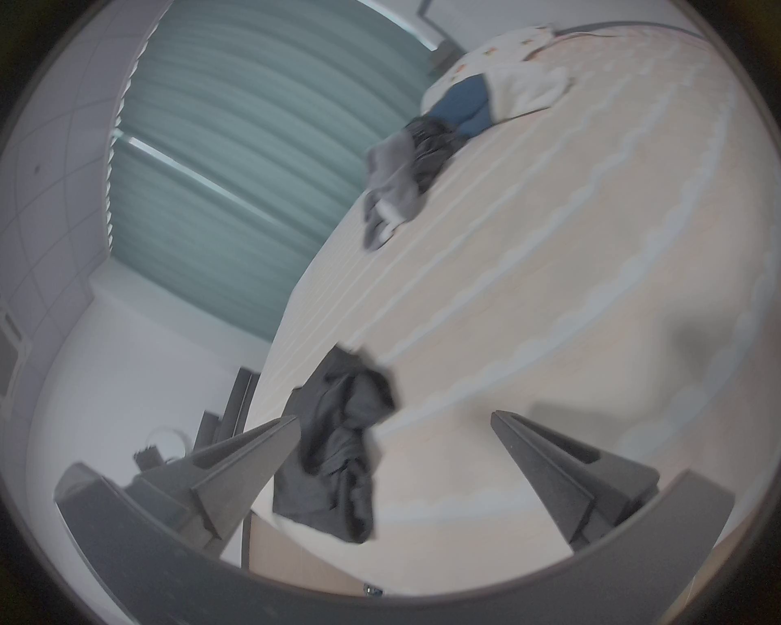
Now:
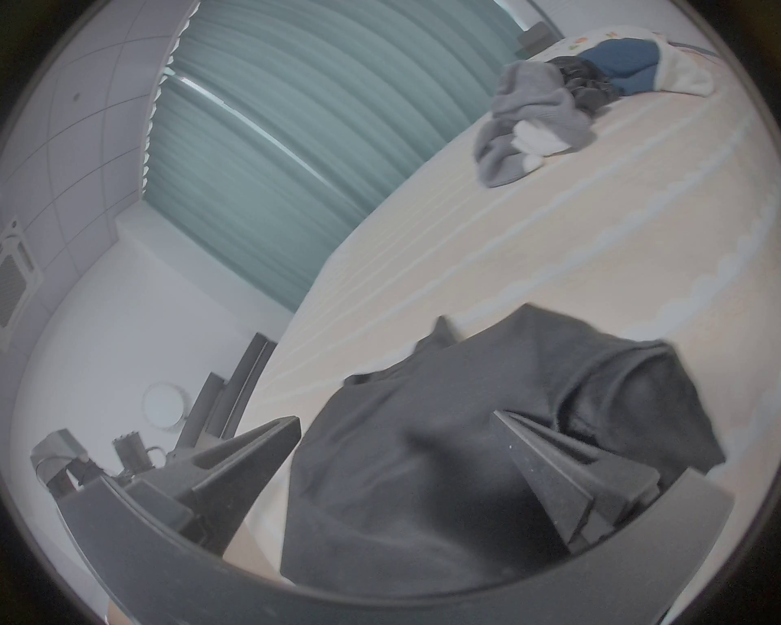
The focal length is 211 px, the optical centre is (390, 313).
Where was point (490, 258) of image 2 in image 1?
[353, 313]
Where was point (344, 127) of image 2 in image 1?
[285, 171]
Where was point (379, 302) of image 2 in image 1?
[314, 339]
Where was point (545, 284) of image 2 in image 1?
[363, 331]
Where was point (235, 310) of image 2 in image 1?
[216, 350]
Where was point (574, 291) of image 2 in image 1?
[369, 335]
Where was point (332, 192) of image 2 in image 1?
[285, 230]
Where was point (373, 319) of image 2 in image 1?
[311, 351]
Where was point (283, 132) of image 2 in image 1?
[232, 183]
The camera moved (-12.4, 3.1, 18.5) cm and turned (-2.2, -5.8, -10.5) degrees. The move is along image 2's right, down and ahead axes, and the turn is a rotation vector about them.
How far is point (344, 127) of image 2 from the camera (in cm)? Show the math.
Match in image 1: (285, 171)
Lens distortion: too large to triangulate
Depth by eye ≈ 107.7 cm
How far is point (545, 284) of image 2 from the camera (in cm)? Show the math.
Match in image 1: (363, 331)
Lens distortion: too large to triangulate
Depth by eye ≈ 13.1 cm
